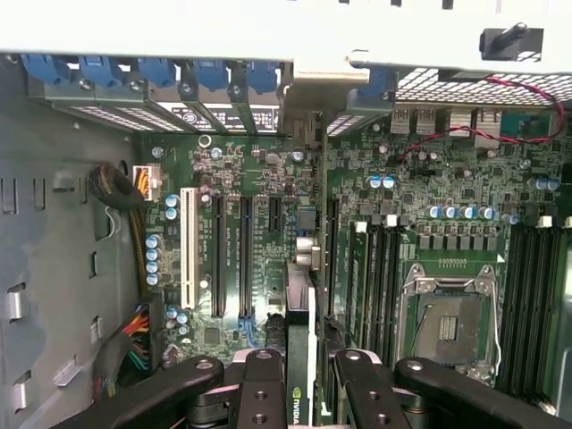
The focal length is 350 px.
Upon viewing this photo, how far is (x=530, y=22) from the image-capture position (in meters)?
0.105

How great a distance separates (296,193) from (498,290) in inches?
6.89

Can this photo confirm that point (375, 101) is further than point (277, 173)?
No

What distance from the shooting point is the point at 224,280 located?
0.261 meters

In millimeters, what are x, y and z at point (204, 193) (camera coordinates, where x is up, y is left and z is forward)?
(18, 57, 249)

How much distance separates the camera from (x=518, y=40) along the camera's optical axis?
10.2 centimetres

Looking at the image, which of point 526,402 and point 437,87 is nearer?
point 437,87

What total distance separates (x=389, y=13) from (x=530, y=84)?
0.278ft

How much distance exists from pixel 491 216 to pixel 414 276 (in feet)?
0.233

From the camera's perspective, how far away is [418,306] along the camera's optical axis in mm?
269

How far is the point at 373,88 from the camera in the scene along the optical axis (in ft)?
0.445

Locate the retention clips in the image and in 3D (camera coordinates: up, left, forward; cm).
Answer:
(161,69), at (5.5, 4.6, 13.0)

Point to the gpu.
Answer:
[299,357]

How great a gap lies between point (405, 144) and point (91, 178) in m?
0.205

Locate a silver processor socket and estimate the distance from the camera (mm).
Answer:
[450, 313], 270 mm

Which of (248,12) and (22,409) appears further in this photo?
(22,409)

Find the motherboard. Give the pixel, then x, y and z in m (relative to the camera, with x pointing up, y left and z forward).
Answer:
[267, 178], at (0.029, 0.013, 0.256)

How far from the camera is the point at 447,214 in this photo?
0.838 ft

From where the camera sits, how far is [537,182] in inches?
10.03

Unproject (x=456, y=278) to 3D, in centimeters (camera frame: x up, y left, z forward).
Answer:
(-4.6, -13.0, 26.7)

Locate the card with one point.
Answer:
(298, 376)

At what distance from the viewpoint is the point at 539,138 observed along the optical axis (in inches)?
10.06
